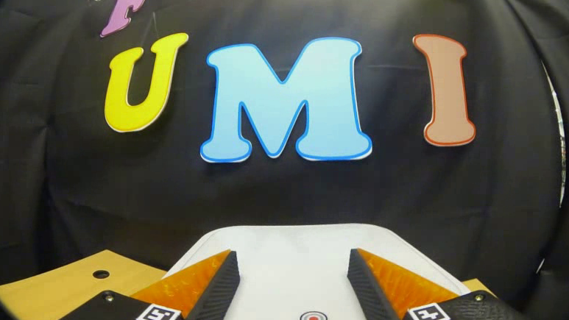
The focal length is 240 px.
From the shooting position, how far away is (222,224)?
0.50 meters

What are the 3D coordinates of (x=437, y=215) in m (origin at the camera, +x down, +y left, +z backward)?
(0.146, -0.347, -0.442)

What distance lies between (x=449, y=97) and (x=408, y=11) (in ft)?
0.89

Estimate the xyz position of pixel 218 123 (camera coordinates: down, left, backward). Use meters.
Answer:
(-0.086, 0.136, -0.468)

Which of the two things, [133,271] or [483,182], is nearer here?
[483,182]

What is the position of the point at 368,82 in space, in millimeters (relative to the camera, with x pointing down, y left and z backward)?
(-179, -168, -430)

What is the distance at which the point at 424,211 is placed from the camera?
1.461ft

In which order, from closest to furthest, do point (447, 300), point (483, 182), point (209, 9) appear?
1. point (447, 300)
2. point (483, 182)
3. point (209, 9)

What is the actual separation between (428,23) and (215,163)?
25.35 inches

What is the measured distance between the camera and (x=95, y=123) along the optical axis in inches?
21.64

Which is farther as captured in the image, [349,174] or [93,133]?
[93,133]

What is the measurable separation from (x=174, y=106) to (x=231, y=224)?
33.8 centimetres

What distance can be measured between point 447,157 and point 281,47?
45.8 centimetres

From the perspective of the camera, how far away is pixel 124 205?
544mm

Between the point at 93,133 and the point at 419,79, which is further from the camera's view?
the point at 93,133

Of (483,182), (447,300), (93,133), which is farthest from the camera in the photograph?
(93,133)

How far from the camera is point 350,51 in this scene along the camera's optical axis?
1.405ft

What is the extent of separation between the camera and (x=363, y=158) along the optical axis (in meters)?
0.44

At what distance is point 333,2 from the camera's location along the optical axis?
17.54 inches

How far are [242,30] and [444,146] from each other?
555 mm

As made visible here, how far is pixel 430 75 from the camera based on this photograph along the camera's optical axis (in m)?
0.41

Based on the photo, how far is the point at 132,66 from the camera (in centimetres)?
52.9

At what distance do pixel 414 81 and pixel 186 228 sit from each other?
2.112 feet
